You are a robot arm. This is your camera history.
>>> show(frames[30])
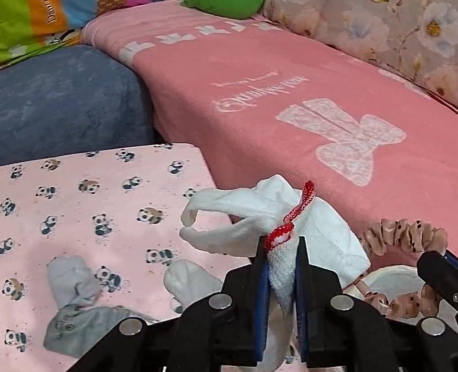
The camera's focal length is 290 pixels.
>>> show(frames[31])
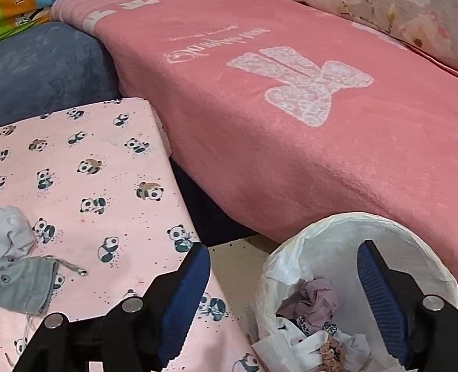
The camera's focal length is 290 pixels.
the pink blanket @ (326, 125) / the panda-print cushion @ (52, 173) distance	0.402 m.
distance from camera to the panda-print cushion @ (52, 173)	0.357 m.
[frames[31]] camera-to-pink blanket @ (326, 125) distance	0.412 m.
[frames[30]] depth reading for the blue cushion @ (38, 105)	0.578 m.
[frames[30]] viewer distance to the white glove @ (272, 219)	0.122 m.
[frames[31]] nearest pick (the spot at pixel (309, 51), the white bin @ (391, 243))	The white bin @ (391, 243).
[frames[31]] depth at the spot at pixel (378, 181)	0.350 m.
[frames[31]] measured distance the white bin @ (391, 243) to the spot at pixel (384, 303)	0.314 m.
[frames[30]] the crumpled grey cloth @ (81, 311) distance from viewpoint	0.277 m.
